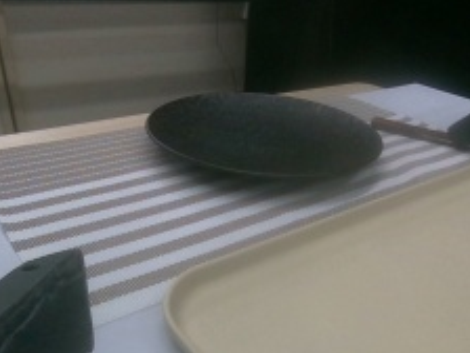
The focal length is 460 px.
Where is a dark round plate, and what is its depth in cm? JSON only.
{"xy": [263, 135], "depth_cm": 42.7}
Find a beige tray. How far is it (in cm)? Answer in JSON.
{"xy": [340, 326], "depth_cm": 22.4}
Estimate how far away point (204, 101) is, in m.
0.459
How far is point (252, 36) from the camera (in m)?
1.531
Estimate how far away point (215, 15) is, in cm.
161.8
